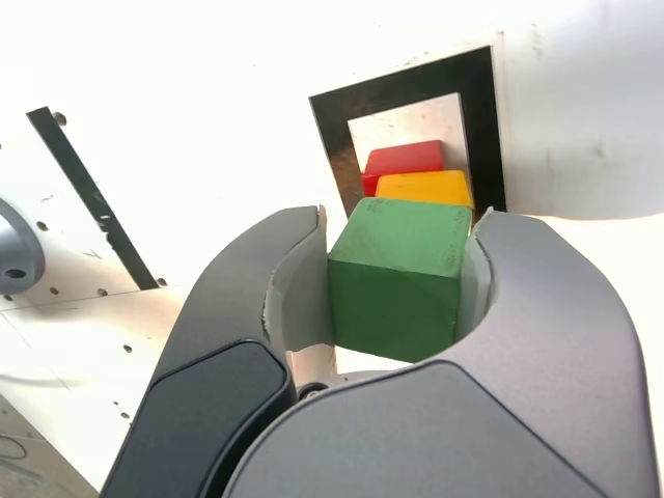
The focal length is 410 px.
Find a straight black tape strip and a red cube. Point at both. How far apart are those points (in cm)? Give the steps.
Straight black tape strip: pixel (90, 197), depth ≈ 29.6 cm
Red cube: pixel (403, 160), depth ≈ 21.5 cm
Difference in the image plane ≈ 21.5 cm
Depth difference = 29.6 − 21.5 = 8.1 cm
Total distance = √(difference in the image plane² + depth difference²) = √(21.5² + 8.1²) = 23.0 cm
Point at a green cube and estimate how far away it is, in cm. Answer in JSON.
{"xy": [396, 279], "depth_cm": 11.4}
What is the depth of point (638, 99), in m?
0.197
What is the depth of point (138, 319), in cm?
35.7
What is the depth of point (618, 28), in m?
0.185
